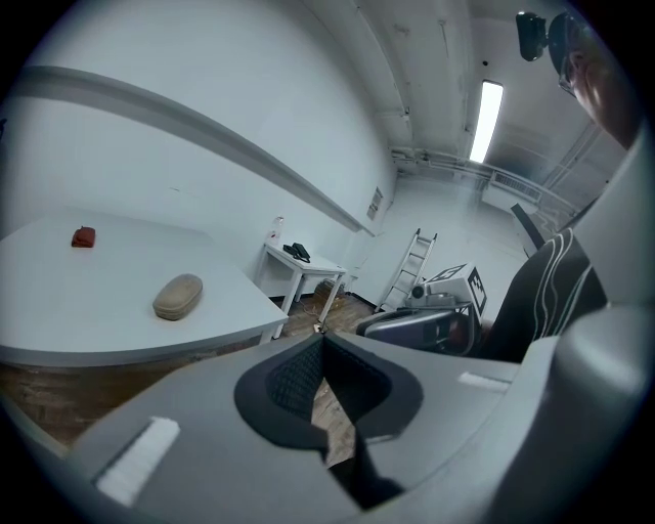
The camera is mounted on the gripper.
If you stretched a string from the spot at (405,156) straight to the ladder at (409,269), how long would it be? Use a full sentence.
=> A string stretched from the spot at (405,156) to the ladder at (409,269) would measure 2.11 m.
depth of the ladder at (409,269)
Use a full sentence.
=> In this image, the depth of the ladder at (409,269) is roughly 2.69 m.
Given 0.49 m, is the spot at (216,194) nearer the camera than that?
=> no
